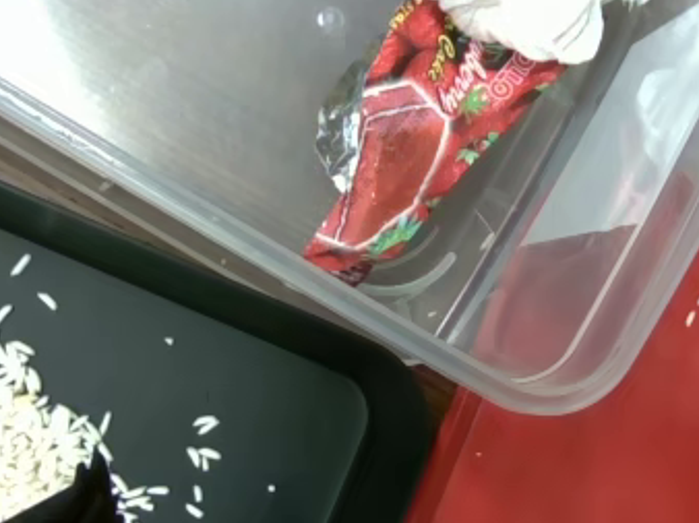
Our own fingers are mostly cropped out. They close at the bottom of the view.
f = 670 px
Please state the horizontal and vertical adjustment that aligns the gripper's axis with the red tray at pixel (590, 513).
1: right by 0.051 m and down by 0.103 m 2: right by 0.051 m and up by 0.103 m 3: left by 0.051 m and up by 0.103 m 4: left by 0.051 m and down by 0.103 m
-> 1
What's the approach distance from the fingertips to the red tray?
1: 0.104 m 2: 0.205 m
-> 1
